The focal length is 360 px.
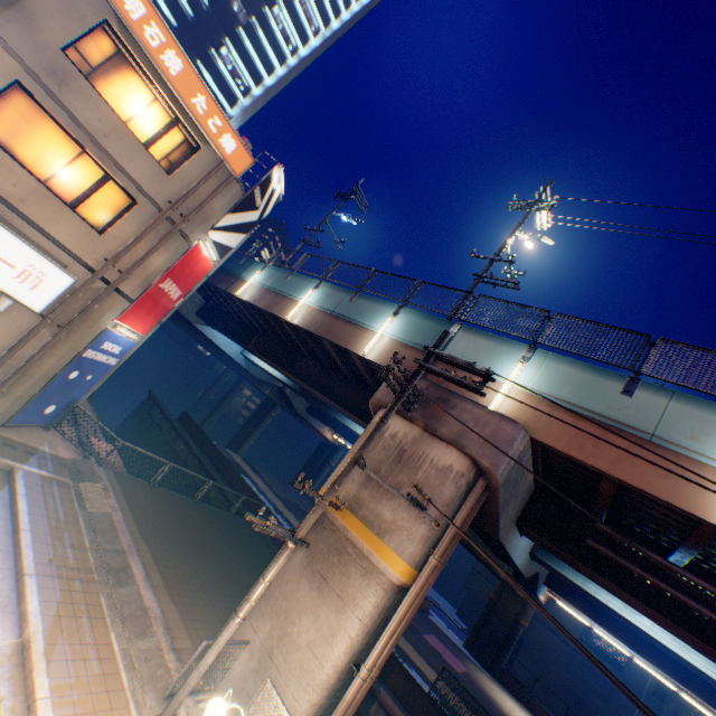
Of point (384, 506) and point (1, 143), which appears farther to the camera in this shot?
point (1, 143)

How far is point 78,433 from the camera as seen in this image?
15180mm

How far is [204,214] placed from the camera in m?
13.4

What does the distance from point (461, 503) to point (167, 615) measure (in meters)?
8.10

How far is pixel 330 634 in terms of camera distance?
25.7 ft

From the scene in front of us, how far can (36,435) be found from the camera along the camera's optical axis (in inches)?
505

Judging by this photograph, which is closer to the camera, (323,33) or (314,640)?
(314,640)

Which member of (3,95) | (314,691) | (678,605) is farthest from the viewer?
(3,95)

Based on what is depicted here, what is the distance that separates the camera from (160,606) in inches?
369

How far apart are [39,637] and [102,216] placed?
11.4m

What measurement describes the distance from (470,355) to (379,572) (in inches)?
258

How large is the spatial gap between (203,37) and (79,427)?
38.5 m

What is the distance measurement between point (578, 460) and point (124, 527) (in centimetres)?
1314

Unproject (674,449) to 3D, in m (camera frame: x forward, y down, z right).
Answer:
(7.70, 1.96, 6.80)

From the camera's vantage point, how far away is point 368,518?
8.88m

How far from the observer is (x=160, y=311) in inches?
595

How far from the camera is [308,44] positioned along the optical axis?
40.8 meters

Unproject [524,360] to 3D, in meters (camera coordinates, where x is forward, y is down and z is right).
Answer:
(10.28, 0.08, 4.77)

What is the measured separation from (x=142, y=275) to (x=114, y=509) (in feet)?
26.0

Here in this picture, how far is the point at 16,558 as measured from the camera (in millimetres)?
8094

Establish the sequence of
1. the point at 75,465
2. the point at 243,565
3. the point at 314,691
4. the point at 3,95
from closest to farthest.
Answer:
the point at 314,691 < the point at 3,95 < the point at 75,465 < the point at 243,565

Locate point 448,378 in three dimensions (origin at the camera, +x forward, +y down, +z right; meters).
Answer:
(8.39, 0.49, 2.11)

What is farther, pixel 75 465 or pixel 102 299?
pixel 75 465
